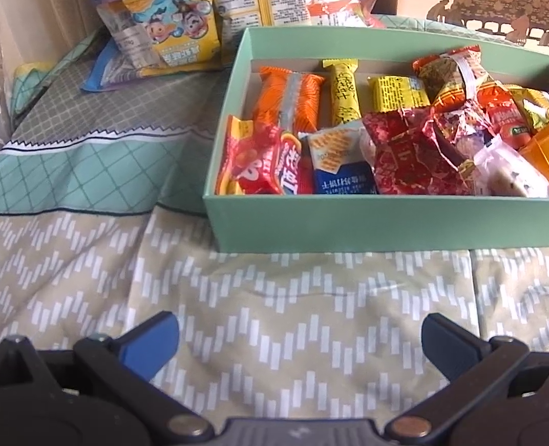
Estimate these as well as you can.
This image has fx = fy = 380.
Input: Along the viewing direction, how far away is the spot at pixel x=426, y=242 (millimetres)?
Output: 245
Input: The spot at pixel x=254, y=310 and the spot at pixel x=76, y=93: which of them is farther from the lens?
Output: spot at pixel x=76, y=93
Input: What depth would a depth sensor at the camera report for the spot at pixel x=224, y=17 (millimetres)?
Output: 362
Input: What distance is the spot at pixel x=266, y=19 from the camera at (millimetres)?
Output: 361
